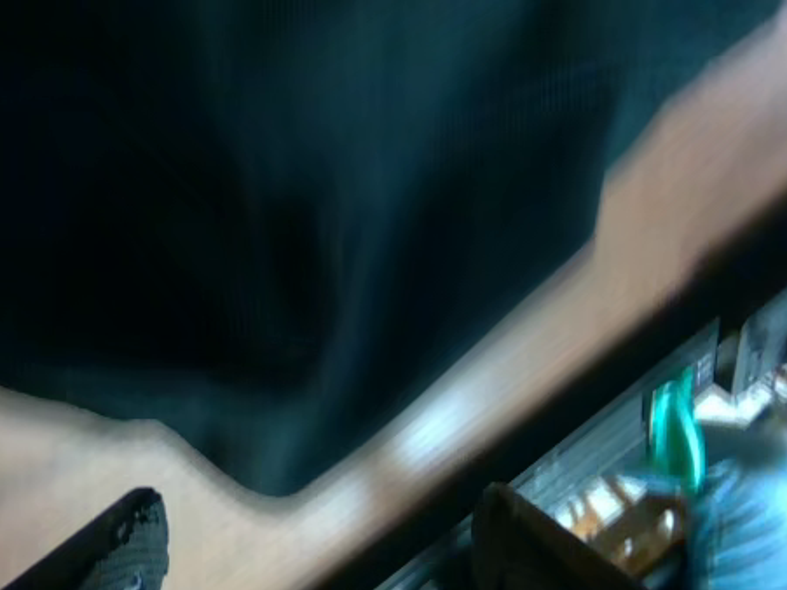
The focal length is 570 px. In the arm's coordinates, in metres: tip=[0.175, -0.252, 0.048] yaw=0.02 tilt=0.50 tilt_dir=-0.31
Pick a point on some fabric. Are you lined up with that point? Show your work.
Fabric: pixel (203, 208)
Where the gripper would land: (257, 415)
Offset right in the image ≈ -0.002 m
Offset up in the image ≈ 0.040 m
Image right, in the arm's axes = (cos(yaw), sin(yaw)) = (cos(0.02), sin(0.02)) = (1.000, 0.020)
Image up, in the arm's axes = (-sin(yaw), cos(yaw)) = (-0.020, 1.000)
Move = offset right × image right + offset up × image up = -0.002 × (1.000, 0.020) + 0.040 × (-0.020, 1.000) = (-0.003, 0.040) m
Target = tip + move = (0.175, -0.252) + (-0.003, 0.040) = (0.172, -0.212) m
Distance to move = √((-0.003)² + 0.040²) = 0.040 m
Lined up (within 0.02 m)? 0.040 ≥ 0.02, so no
